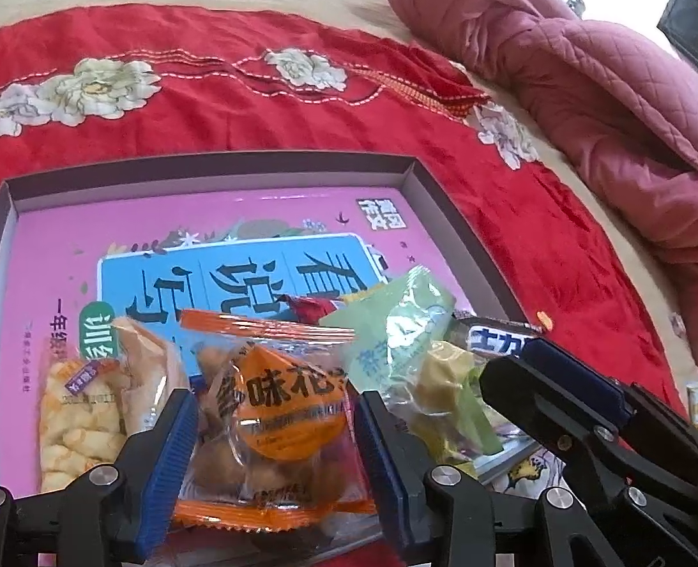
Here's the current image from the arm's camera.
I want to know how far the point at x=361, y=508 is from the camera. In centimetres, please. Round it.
I'd say 11 cm.
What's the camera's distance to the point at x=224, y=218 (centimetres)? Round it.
It's roughly 24 cm from the lens.
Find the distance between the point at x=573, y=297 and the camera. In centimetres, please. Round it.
34 cm or so.
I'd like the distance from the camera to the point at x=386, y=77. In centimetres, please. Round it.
It's roughly 44 cm from the lens.
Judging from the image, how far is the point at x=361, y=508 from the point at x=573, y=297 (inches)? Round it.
Somewhere around 12 in.
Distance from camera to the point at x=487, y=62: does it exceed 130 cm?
no
